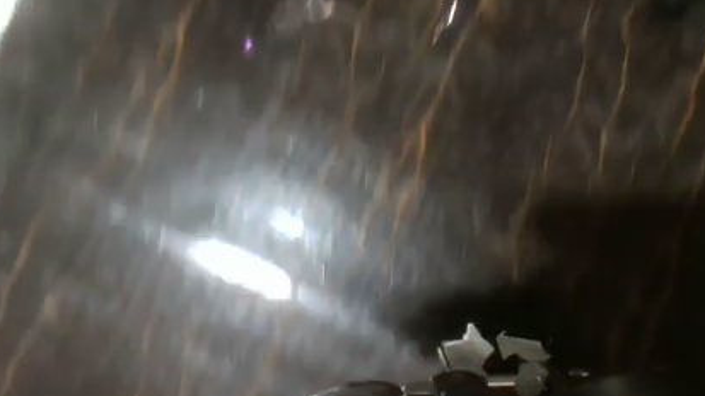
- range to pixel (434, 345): 416 mm.
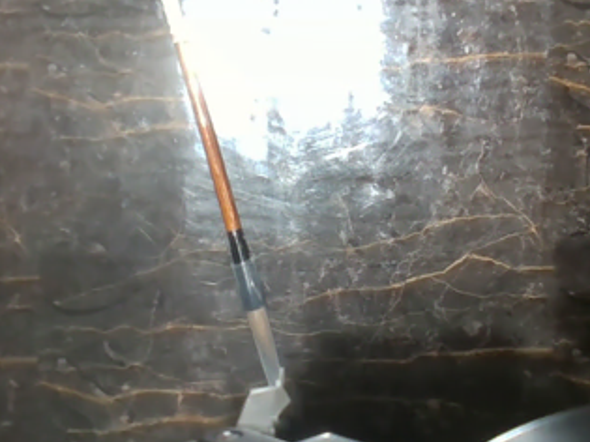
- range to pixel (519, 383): 426 mm.
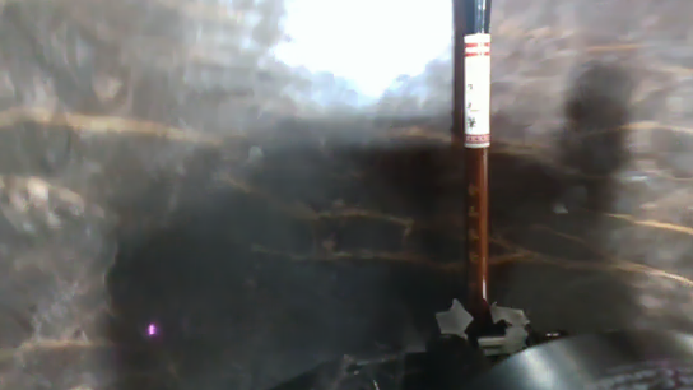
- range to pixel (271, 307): 218 mm.
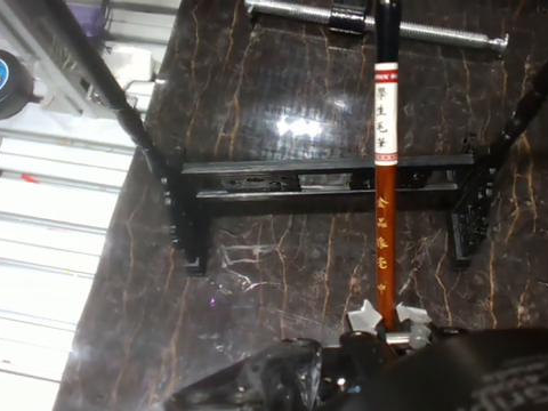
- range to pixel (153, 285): 483 mm.
